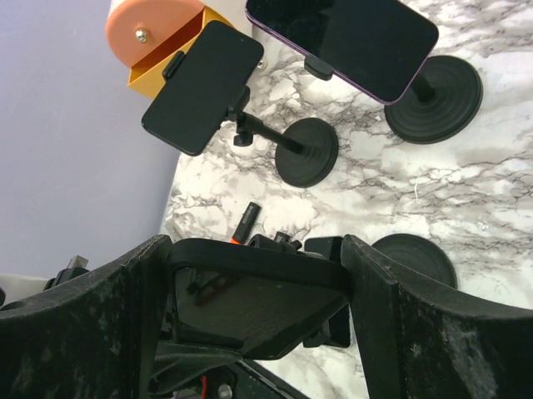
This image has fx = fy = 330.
1. A person stands in front of the camera, facing it. Which of their hands, right or left, is farther from the phone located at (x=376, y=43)?
A. right B. left
A.
2. If this photo were rotated a quarter turn clockwise, which part would the phone end up in, bottom or top?
A. top B. bottom
B.
3. Would turning the camera to the left make the black metal stand located at (x=441, y=103) drift toward the edge of the frame?
A. no B. yes
B.
